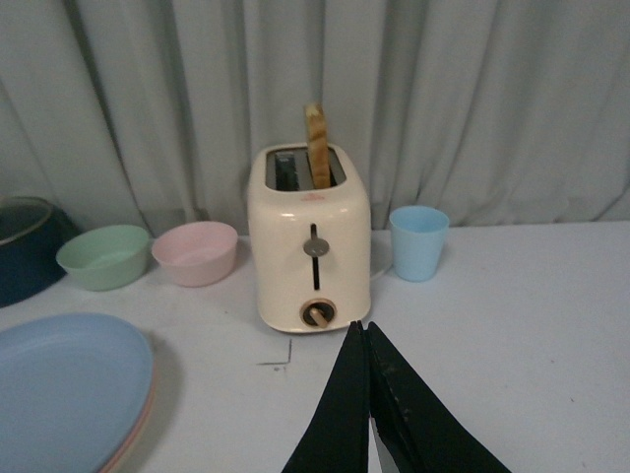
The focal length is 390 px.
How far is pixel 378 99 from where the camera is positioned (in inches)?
20.07

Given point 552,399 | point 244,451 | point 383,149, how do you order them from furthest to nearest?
point 383,149 → point 552,399 → point 244,451

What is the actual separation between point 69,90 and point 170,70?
128mm

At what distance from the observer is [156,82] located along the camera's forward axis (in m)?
0.48

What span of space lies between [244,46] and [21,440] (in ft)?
1.52

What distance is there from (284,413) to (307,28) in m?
0.43

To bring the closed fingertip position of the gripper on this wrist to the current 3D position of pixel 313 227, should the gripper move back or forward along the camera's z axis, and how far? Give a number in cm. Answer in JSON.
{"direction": "forward", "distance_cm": 27.0}

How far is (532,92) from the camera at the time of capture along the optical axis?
0.52 metres

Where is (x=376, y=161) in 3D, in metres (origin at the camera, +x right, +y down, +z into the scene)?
(0.089, -0.116, 0.569)

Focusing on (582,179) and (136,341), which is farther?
(582,179)

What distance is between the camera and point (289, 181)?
444 millimetres

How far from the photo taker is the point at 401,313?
47.7 centimetres

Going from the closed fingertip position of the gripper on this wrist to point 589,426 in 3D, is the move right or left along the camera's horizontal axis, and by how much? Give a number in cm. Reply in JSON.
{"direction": "right", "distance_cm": 23.7}

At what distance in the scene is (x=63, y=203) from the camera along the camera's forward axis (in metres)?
0.57

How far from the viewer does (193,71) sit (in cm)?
47.2

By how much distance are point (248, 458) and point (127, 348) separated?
0.18m

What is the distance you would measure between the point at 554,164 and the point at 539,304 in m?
0.23

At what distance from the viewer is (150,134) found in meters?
0.53

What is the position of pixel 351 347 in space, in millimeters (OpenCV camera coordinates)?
(8, 23, 87)

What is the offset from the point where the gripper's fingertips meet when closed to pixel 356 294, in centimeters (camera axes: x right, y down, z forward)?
(3.7, 3.5, 32.6)

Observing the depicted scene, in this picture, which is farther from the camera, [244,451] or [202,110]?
[202,110]

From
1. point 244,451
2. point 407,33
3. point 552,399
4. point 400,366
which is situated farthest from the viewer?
point 407,33

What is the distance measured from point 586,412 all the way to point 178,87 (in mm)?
572

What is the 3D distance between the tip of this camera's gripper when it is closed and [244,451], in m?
0.29

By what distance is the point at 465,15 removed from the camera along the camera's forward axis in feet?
1.49

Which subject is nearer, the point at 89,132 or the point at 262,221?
the point at 262,221

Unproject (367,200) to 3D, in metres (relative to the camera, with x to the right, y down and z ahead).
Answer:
(0.053, -0.042, 0.401)
